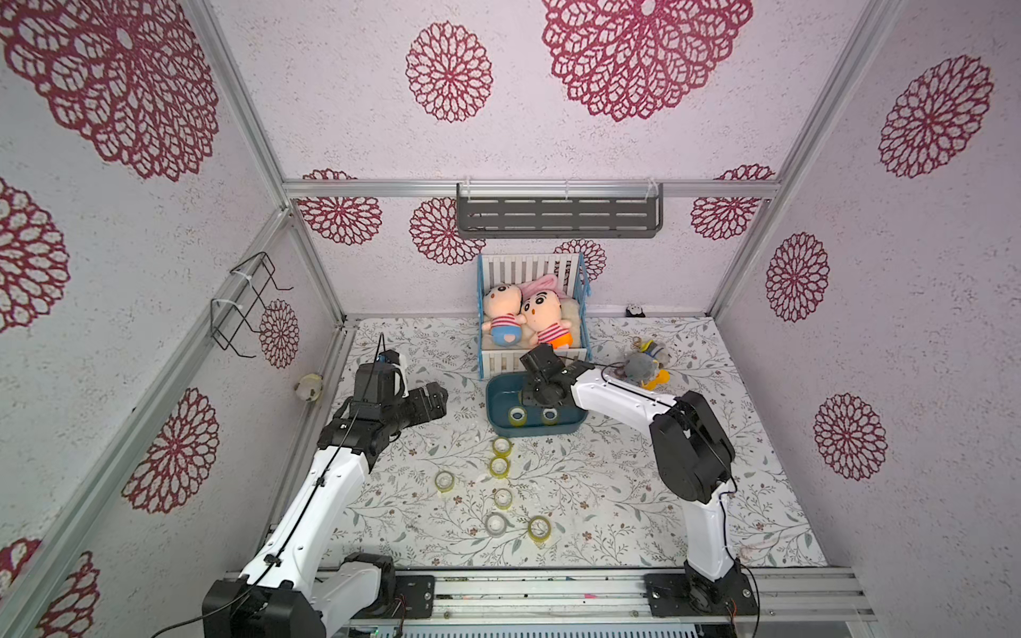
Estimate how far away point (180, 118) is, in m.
0.68
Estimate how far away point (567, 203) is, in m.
0.97
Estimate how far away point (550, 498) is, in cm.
88.7
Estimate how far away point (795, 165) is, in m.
0.90
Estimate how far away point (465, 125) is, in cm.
86.0
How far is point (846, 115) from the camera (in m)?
0.80
